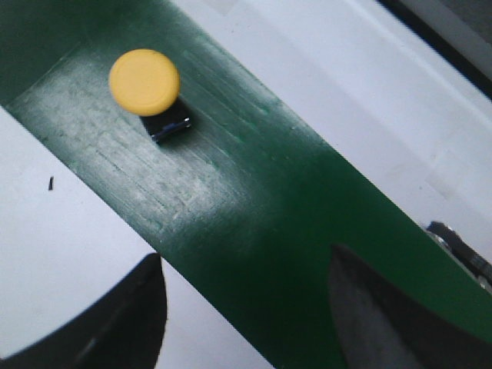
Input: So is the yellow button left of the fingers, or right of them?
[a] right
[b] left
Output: b
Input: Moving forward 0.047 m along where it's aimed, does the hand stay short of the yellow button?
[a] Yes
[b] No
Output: a
